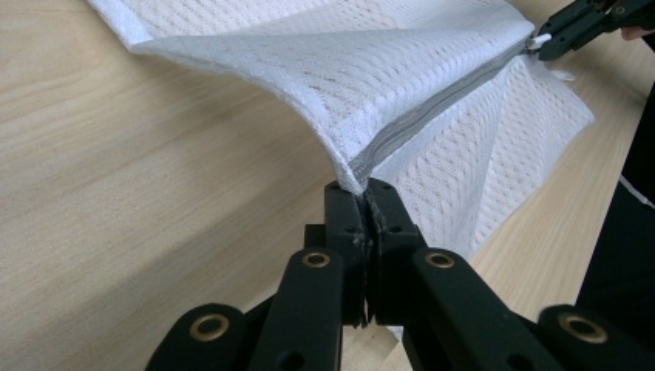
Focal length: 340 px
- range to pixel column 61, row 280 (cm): 10.4
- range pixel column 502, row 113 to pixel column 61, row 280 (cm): 26.2
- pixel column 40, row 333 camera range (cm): 9.7
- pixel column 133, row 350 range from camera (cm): 10.4
